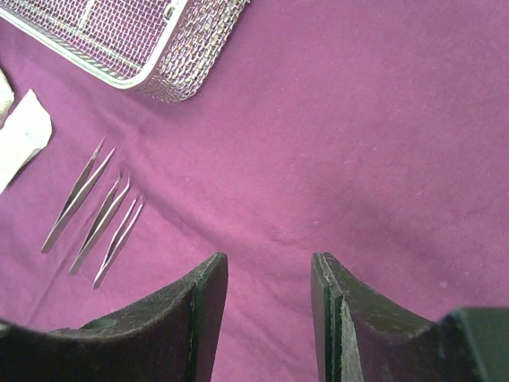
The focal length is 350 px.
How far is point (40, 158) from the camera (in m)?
0.361
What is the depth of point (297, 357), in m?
0.264
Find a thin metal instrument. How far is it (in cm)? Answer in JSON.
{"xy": [112, 202], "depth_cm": 32.7}
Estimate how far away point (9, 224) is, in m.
0.370
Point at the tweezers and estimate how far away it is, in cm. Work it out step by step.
Pixel: (122, 233)
Edge pixels: (94, 288), (141, 196)
Size in the image = sqrt((141 - 94)**2 + (288 - 196)**2) = 103 px
True size ~ 9.9 cm
Distance = focal length * true size / size in the image = 350 * 9.9 / 103 = 33.6 cm
